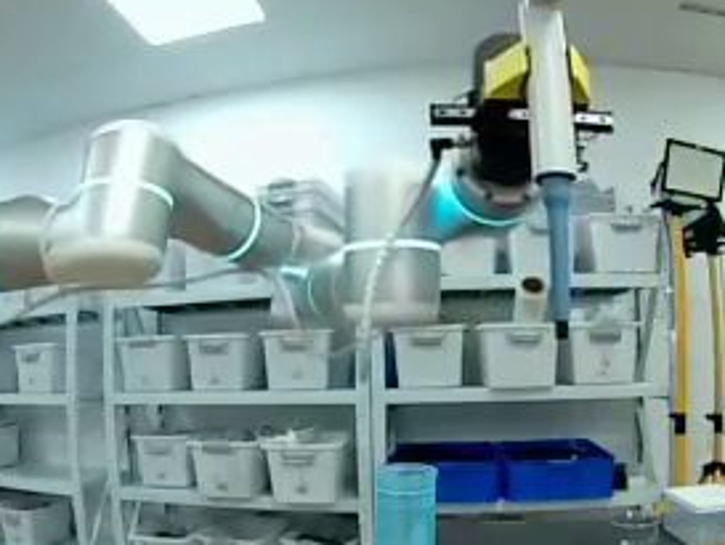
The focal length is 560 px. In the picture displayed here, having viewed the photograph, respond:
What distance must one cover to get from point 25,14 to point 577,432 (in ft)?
10.73

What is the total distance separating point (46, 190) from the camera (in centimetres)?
322.2

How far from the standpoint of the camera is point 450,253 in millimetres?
2187

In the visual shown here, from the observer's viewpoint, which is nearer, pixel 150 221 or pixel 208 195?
pixel 150 221

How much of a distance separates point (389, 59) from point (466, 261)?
129.9cm

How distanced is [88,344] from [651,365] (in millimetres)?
2766

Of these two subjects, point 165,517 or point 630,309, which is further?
point 165,517

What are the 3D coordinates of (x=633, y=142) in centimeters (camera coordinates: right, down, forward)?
(135.2, -71.9, 259.0)

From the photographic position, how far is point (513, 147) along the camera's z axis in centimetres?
41.4

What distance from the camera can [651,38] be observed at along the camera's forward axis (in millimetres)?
2384

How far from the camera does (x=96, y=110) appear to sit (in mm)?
3124

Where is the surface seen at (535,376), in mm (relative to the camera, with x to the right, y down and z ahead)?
(618, 361, 1919)

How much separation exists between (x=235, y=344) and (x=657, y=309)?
5.991ft

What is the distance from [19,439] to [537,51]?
11.517 feet

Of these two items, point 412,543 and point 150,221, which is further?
point 150,221

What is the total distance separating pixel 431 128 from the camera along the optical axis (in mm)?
2783

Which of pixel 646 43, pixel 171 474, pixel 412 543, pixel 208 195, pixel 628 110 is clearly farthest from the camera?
pixel 628 110

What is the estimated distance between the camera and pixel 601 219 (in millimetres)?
2011

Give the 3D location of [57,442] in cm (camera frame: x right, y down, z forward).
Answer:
(-181.0, 90.0, 282.1)

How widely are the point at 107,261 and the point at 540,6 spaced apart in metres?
0.49

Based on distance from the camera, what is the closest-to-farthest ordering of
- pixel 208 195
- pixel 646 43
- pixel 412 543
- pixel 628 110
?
1. pixel 412 543
2. pixel 208 195
3. pixel 646 43
4. pixel 628 110

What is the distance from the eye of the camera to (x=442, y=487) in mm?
1902

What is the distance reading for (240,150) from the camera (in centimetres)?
296.6
